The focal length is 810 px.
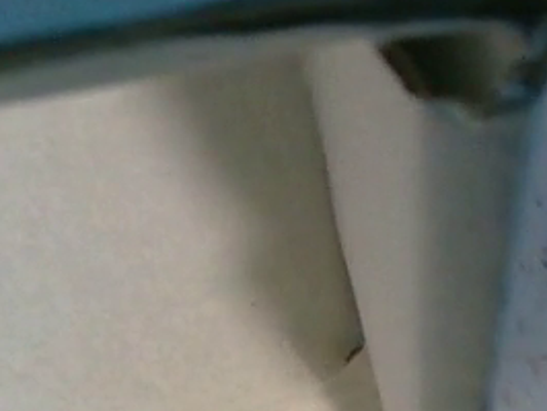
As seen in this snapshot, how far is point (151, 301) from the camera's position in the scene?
0.137 meters

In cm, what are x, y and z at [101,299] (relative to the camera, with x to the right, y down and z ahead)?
(-2.7, 1.6, 13.8)

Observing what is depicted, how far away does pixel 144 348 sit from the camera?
137 millimetres

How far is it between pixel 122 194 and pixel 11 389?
0.036 metres

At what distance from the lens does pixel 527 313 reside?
16.6cm

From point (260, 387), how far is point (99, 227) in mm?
37

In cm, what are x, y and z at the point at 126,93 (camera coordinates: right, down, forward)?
(-2.3, -1.8, 13.9)

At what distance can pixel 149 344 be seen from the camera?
13.7cm

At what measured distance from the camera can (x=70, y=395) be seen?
0.136 m

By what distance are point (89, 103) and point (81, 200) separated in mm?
16

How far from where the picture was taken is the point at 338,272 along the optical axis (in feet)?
0.449

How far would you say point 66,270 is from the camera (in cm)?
13.8

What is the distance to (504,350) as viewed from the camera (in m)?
0.163

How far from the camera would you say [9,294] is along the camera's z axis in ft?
0.451

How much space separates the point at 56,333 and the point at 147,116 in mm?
38

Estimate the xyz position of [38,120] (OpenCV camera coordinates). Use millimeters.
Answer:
(-37, -13, 139)
